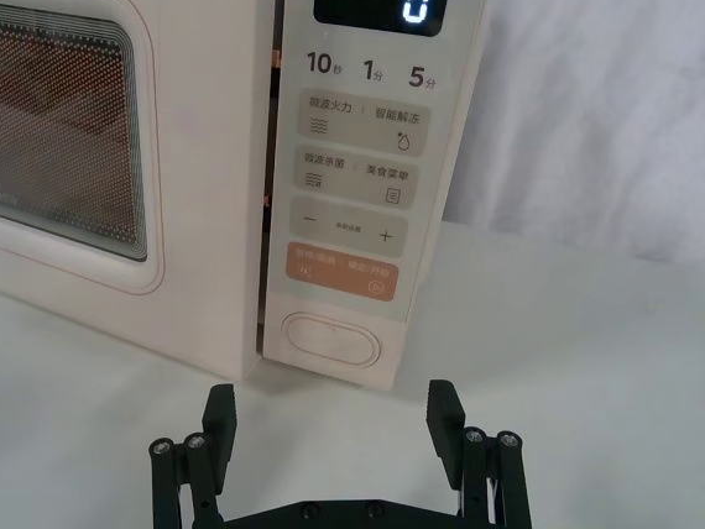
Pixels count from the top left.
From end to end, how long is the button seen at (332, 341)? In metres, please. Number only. 0.056
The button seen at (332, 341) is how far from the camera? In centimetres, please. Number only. 27.5
